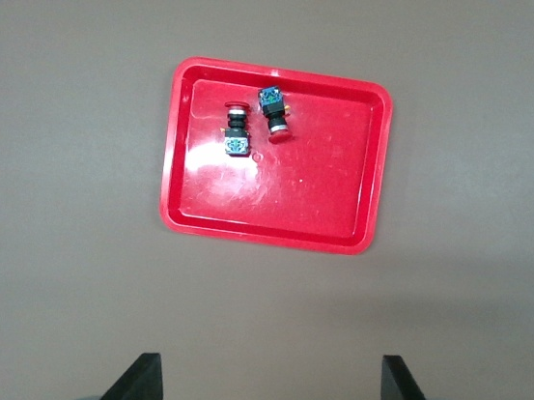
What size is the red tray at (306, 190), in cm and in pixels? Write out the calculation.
Physical span ≈ 33.2 cm
Edge pixels: (167, 141), (383, 172)
Span in the image = √((383 − 167)² + (172 − 141)²) = 218 px
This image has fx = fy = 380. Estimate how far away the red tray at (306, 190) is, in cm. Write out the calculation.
Depth = focal length × physical span / span in the image = 380 × 33.2 / 218 = 57.9 cm
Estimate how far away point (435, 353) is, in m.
0.635
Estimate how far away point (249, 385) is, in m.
0.628
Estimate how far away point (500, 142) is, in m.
0.608
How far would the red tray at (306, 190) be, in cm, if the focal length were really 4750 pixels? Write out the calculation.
Depth = focal length × physical span / span in the image = 4750 × 33.2 / 218 = 723.4 cm
